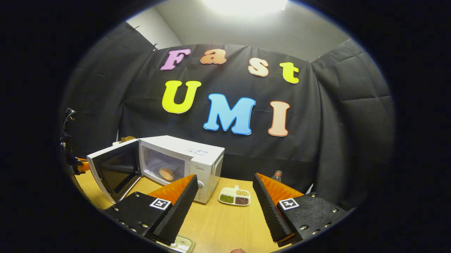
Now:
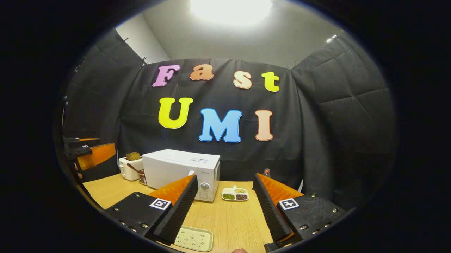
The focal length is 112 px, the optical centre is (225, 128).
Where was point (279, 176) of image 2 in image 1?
[288, 180]
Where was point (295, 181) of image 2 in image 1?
[304, 186]
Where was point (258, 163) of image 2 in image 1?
[268, 162]
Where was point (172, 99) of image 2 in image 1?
[179, 83]
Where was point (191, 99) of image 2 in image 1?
[199, 83]
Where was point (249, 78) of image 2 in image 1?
[266, 66]
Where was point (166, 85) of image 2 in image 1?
[174, 68]
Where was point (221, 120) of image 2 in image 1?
[231, 108]
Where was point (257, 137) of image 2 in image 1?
[270, 131]
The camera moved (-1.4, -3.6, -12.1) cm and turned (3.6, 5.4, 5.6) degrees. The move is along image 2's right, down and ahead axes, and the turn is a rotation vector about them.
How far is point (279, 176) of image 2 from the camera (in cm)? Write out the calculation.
Same point in image 1: (288, 180)
Lens distortion: too large to triangulate
Depth: about 83.8 cm
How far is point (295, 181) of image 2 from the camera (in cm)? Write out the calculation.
Same point in image 1: (304, 186)
Lens distortion: too large to triangulate
Depth: about 81.1 cm
